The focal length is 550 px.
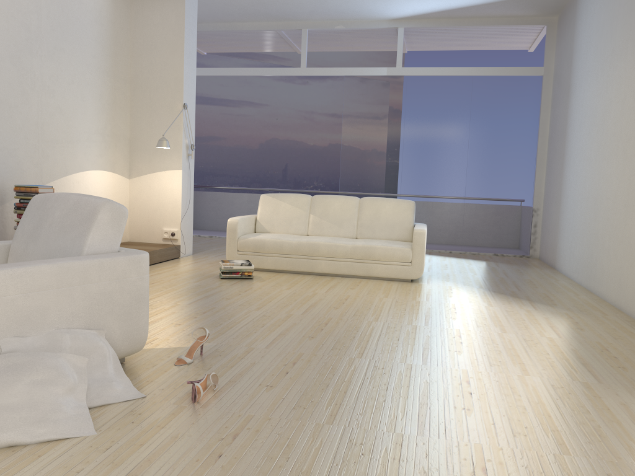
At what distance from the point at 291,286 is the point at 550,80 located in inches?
216

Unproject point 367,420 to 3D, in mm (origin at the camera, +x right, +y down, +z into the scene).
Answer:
(204, 748, 2251)

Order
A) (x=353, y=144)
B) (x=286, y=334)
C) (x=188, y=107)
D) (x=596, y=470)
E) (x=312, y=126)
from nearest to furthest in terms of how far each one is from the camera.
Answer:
(x=596, y=470) < (x=286, y=334) < (x=188, y=107) < (x=353, y=144) < (x=312, y=126)

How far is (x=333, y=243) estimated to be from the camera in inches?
230

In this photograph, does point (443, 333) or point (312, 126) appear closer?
point (443, 333)

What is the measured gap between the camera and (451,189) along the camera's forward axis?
8609mm

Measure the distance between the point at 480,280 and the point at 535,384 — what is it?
132 inches

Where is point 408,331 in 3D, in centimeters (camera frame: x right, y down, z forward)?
(61, 63, 370)

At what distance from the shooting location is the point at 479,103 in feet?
27.6

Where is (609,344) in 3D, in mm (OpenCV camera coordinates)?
(1903, 696, 3579)

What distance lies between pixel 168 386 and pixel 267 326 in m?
1.21

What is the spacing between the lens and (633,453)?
80.8 inches

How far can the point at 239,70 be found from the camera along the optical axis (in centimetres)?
912

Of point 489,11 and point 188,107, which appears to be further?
point 489,11

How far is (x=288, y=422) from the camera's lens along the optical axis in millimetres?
2201

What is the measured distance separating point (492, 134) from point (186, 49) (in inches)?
184

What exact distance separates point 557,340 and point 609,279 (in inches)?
71.1

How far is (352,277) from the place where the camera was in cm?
584

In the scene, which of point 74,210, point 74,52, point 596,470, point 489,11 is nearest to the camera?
point 596,470

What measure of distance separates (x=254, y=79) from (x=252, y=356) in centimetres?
1168

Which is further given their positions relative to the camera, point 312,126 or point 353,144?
point 312,126

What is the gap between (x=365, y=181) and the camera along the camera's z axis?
8.87 m

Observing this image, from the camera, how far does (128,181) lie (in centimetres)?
686
